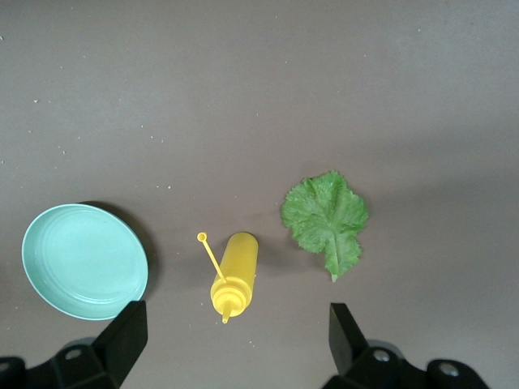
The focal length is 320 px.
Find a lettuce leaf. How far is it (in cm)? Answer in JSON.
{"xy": [325, 215], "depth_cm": 45.6}
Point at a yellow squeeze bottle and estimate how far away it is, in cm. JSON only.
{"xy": [231, 289], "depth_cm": 33.9}
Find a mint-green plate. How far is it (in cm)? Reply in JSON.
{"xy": [85, 263], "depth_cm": 50.4}
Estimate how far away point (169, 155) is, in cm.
45.7
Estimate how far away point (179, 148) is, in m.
0.45
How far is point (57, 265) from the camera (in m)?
0.51
